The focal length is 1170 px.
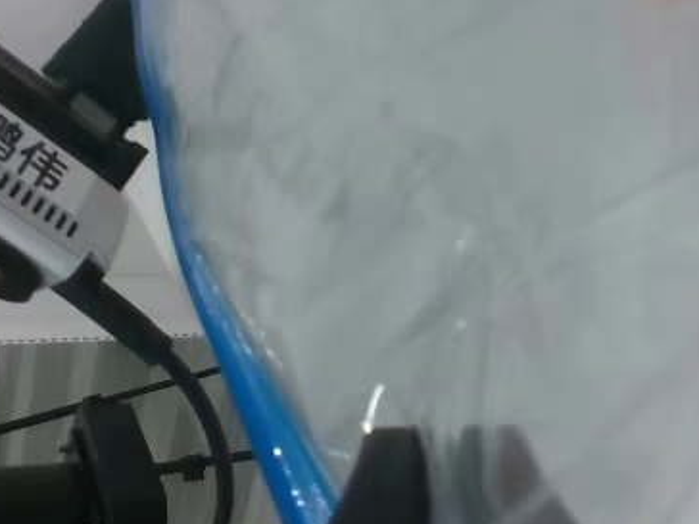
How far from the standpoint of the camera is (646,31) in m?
0.317

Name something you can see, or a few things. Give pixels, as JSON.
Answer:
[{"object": "strip", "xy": [204, 308]}]

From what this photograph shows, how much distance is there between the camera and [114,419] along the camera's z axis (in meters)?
0.669

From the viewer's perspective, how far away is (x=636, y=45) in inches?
12.61

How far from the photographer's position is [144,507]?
2.038ft

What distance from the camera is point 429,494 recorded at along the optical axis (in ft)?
0.335
